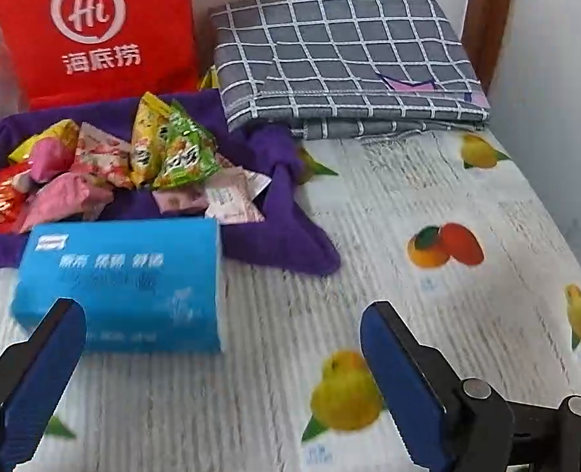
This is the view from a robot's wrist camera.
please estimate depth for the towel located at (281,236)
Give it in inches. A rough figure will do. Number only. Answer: 13
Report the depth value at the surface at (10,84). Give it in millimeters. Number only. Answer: 401
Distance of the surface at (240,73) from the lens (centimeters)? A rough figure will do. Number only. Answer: 42
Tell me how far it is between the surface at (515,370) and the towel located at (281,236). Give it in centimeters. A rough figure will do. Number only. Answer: 23
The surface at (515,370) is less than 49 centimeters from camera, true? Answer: yes
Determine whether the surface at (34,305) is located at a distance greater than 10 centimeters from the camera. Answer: yes
